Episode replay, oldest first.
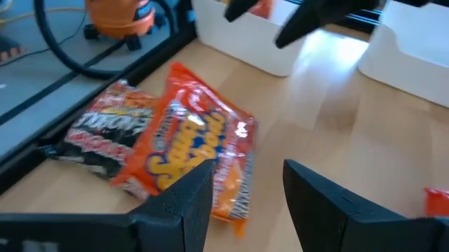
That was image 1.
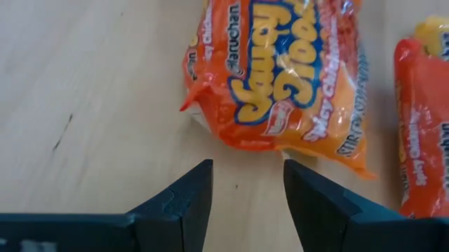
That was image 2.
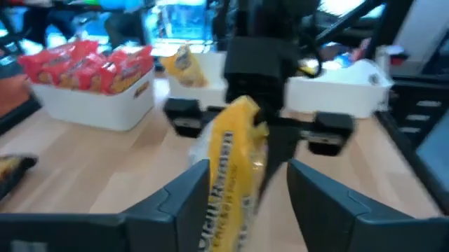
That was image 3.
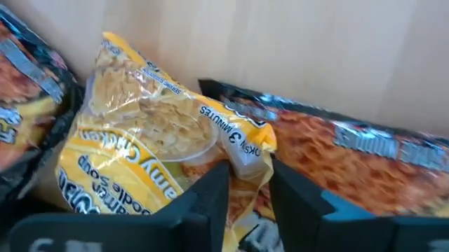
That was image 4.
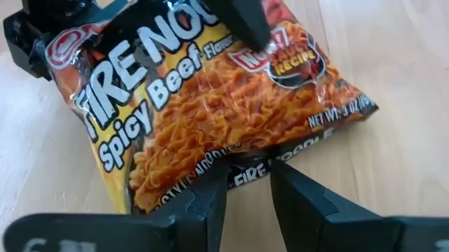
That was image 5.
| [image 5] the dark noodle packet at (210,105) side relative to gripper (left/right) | Left |
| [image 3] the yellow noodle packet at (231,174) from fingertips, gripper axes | Left by 0.007 m; down by 0.011 m; forward by 0.011 m |
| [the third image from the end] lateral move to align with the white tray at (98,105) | Left by 0.229 m |
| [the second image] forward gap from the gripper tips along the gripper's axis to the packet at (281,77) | 0.022 m |
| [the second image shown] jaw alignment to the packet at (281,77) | Right by 0.018 m; up by 0.040 m |
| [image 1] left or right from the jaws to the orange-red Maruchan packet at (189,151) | Left |
